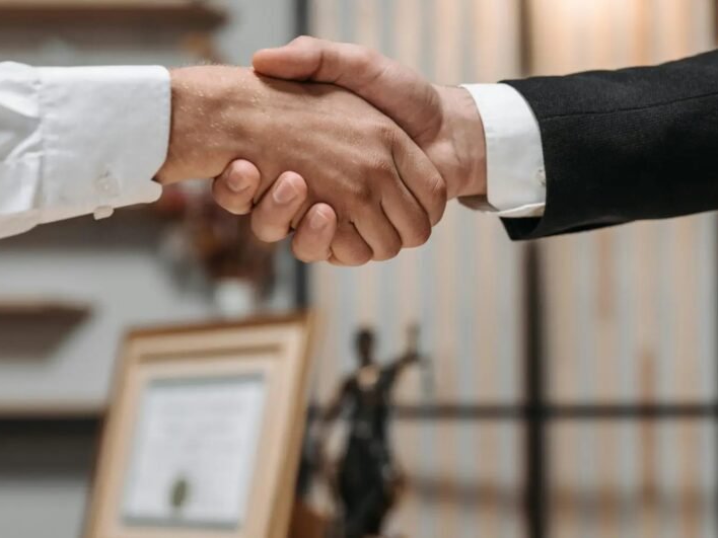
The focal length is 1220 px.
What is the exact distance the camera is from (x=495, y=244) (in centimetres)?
329

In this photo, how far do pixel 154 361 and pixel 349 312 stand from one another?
2.88 feet

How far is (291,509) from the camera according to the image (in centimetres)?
214

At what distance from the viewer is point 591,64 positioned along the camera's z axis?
3300 mm

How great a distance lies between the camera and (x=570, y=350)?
3.27 meters

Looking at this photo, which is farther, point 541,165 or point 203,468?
point 203,468

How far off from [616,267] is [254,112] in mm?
1855

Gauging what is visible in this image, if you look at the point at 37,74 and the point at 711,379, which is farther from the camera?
the point at 711,379

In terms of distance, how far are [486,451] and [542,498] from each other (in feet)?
0.62

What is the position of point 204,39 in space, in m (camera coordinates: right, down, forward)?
(-0.41, -0.60, 3.21)

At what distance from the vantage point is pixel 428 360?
269 centimetres

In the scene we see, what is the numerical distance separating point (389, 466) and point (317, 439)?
0.75ft

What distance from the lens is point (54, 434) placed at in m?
3.26

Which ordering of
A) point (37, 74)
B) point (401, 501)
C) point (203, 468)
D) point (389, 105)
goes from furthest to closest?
point (401, 501) > point (203, 468) > point (389, 105) > point (37, 74)

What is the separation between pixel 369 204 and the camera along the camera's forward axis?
173cm

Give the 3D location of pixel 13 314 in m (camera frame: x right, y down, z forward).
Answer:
(-0.93, 0.12, 3.28)

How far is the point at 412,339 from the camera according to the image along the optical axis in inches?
102

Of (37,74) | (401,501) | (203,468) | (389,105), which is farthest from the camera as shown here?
(401,501)

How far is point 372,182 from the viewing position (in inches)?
67.7

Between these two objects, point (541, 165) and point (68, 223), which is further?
point (68, 223)

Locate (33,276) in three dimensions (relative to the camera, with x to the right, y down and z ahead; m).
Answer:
(-0.88, 0.02, 3.30)

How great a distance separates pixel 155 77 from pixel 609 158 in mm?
605

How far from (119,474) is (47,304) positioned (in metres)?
0.83
